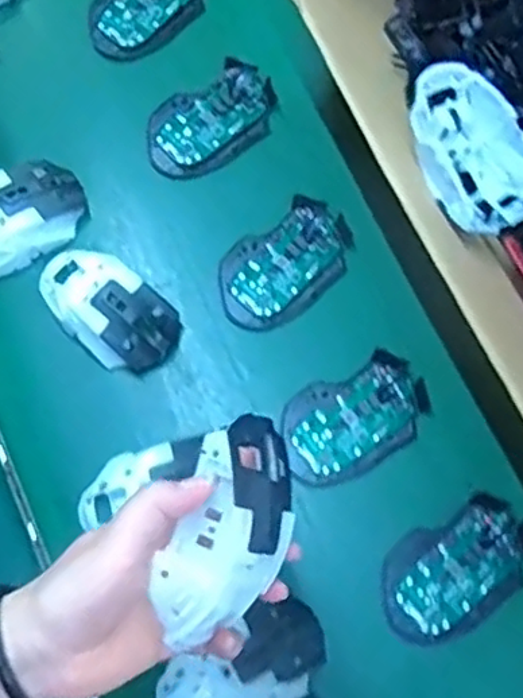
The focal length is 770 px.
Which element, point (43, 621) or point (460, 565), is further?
point (460, 565)

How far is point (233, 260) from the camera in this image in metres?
0.605

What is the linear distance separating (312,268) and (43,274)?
0.679ft

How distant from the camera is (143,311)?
572mm

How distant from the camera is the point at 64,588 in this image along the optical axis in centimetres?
32.7

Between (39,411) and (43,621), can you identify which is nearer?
(43,621)

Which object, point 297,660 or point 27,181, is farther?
point 27,181

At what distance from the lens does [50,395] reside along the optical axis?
1.908 ft

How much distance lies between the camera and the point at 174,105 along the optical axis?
64.6 cm

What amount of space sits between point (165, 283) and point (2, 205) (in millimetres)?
134

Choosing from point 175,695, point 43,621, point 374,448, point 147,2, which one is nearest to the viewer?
point 43,621

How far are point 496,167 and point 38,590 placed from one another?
388 millimetres

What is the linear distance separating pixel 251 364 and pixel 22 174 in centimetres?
23.6

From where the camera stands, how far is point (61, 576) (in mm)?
330

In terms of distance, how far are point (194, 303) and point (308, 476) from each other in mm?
160

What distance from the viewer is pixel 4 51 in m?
0.669

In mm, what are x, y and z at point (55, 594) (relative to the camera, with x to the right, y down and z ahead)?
(-88, 105, 326)

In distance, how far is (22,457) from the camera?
571 millimetres

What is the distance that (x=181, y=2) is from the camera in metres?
0.674

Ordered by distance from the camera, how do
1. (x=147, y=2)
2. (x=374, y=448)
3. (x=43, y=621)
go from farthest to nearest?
(x=147, y=2) → (x=374, y=448) → (x=43, y=621)

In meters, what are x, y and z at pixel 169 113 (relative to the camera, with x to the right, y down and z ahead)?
(-0.076, -0.194, 0.641)

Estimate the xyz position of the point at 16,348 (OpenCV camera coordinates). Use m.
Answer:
(-0.188, 0.000, 0.593)

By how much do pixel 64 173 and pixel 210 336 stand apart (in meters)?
0.175
